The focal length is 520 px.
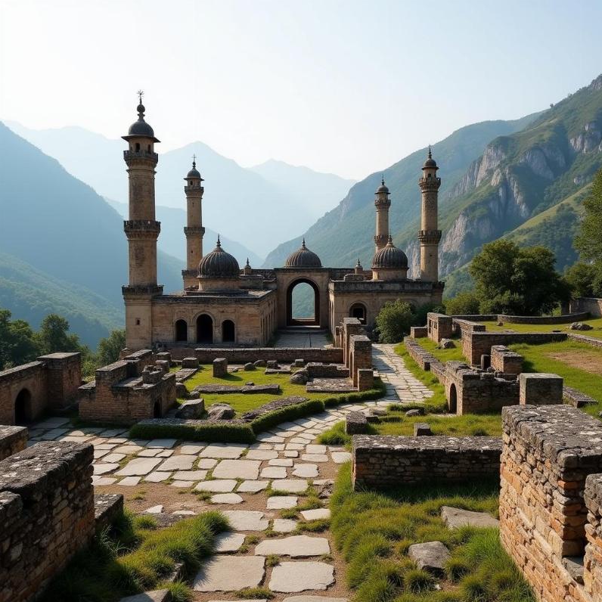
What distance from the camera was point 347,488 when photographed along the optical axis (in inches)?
297

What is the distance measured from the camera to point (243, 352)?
2097 centimetres

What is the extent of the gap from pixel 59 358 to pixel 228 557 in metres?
9.42

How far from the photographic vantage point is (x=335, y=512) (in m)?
6.95

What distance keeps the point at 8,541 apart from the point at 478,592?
13.1 feet

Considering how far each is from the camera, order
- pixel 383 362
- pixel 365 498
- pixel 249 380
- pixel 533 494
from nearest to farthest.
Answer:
1. pixel 533 494
2. pixel 365 498
3. pixel 249 380
4. pixel 383 362

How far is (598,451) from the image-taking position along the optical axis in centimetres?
420

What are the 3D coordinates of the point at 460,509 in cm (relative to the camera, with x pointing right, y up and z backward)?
(200, -262, -653)

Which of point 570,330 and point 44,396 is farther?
point 570,330

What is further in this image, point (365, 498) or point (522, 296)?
point (522, 296)

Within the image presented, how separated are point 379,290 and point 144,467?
26931 mm

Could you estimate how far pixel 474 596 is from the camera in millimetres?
4580

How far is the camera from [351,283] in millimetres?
34527

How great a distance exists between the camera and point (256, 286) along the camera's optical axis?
3816 cm

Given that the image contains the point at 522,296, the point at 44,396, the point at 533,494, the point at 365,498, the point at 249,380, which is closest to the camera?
the point at 533,494

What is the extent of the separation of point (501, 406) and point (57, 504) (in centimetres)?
1009

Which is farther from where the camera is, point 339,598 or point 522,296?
point 522,296

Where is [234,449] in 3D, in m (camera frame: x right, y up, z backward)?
(-1.30, -2.92, -10.19)

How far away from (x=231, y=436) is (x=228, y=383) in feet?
20.6

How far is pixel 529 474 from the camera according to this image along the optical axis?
4.80m

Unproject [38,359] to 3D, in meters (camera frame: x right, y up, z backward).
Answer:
(-6.78, -1.52, -13.43)

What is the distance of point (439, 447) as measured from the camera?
7396 mm

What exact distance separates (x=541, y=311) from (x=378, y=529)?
2942cm
